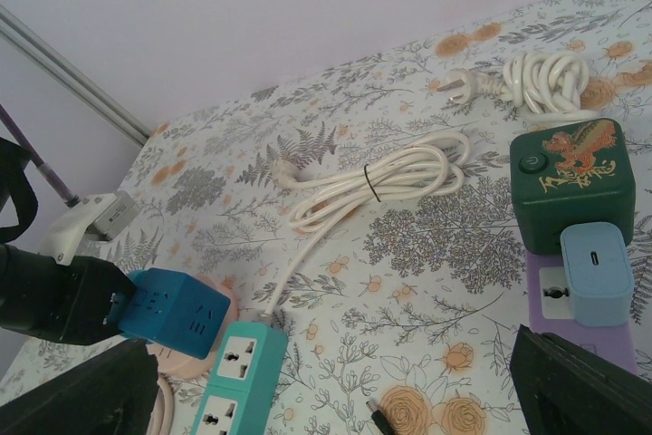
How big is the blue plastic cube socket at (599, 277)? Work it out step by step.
Real size ≈ 5.6 cm
Edge pixels: (591, 223), (607, 325)
Size in pixels = √((607 − 591)² + (325 − 223)²) = 103 px
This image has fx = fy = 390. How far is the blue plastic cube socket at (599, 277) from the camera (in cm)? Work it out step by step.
Distance = focal length × real size / size in pixels = 390 × 5.6 / 103 = 21.2 cm
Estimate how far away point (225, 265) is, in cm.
44.8
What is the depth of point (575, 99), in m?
0.300
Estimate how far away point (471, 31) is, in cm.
45.9
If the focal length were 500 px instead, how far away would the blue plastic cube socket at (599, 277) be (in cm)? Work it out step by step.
Distance = focal length × real size / size in pixels = 500 × 5.6 / 103 = 27.2 cm
